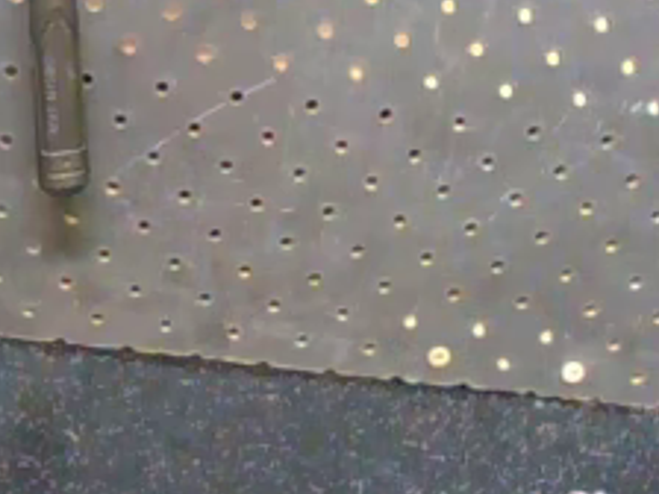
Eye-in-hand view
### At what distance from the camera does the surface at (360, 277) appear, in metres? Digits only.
0.382

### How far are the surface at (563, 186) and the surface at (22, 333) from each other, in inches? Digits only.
8.3

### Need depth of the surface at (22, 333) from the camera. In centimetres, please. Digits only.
37.1

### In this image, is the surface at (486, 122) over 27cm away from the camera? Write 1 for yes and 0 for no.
1

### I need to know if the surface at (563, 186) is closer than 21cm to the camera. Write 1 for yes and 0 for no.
0

